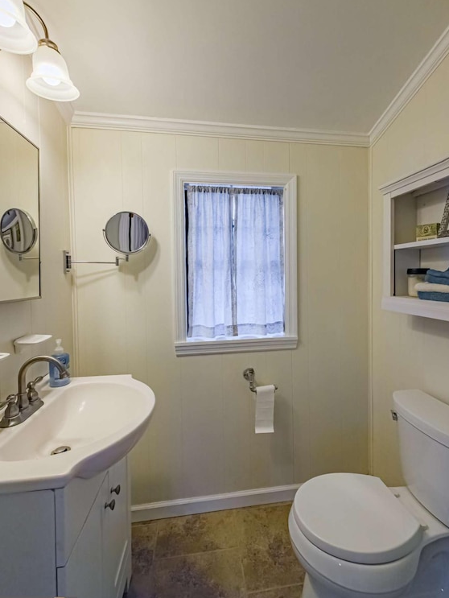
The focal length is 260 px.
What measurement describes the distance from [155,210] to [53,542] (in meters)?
1.32

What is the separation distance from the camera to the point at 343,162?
1.54 m

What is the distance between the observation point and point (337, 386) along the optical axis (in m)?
1.64

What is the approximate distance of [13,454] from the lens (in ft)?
2.52

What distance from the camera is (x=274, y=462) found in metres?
1.63

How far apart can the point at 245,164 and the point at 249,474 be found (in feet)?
6.05

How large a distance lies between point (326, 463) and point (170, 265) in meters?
1.56

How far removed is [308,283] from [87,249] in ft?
4.19

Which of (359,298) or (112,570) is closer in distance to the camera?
(112,570)

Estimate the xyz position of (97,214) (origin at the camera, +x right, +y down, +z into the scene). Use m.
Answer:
(-0.68, -0.46, 1.41)

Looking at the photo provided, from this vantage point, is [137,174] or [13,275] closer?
[13,275]

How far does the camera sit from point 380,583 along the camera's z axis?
82 cm

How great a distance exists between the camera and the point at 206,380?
5.05ft

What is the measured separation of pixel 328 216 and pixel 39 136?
151 cm

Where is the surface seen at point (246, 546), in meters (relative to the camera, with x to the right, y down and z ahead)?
(0.12, 1.26, 1.38)

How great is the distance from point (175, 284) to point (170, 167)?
25.6 inches

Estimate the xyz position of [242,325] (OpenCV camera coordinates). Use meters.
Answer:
(0.11, 0.16, 1.58)

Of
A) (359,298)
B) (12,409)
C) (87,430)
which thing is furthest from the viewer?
(359,298)

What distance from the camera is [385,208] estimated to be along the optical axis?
1292mm

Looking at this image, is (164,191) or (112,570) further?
(164,191)

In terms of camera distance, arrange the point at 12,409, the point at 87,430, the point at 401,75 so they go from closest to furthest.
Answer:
the point at 12,409 → the point at 87,430 → the point at 401,75

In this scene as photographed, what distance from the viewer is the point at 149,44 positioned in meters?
1.05

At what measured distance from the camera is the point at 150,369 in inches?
59.2
